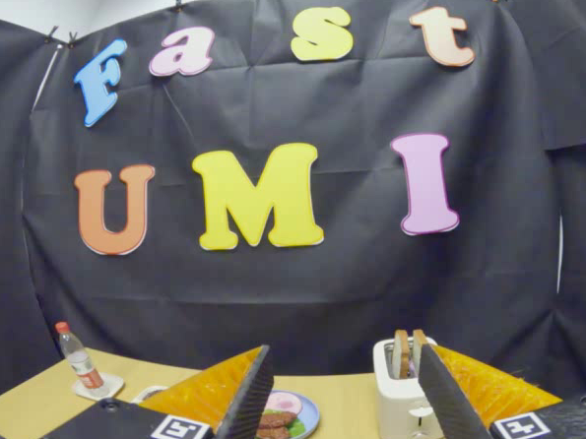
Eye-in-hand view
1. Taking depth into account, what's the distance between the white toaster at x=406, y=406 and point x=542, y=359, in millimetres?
734 millimeters
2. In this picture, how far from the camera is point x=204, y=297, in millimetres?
864 millimeters
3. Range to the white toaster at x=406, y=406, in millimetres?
355 millimeters
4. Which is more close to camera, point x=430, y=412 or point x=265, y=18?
Point x=430, y=412
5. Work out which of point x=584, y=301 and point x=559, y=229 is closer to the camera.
Point x=584, y=301
